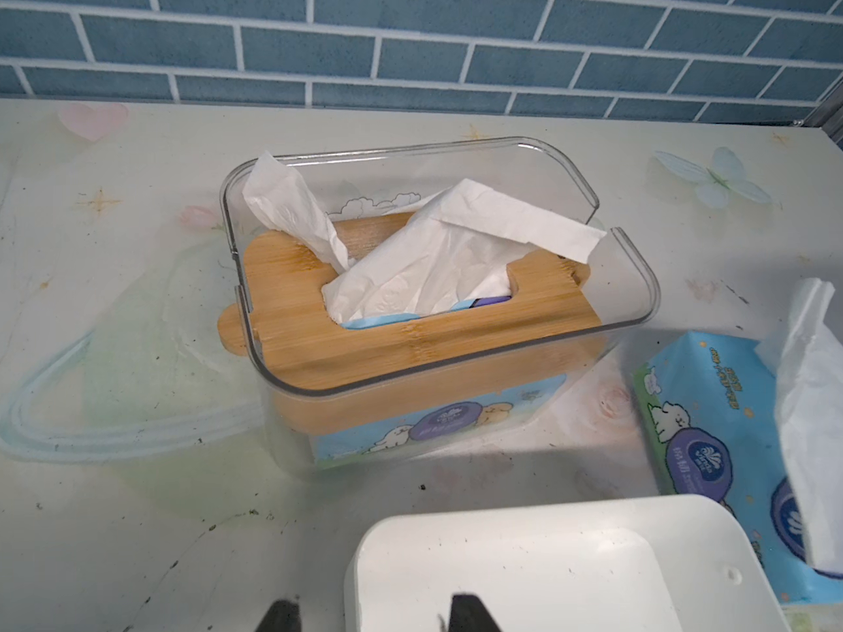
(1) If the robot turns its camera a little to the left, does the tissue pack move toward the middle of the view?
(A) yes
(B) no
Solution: (B) no
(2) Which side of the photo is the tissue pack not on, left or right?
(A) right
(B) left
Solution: (B) left
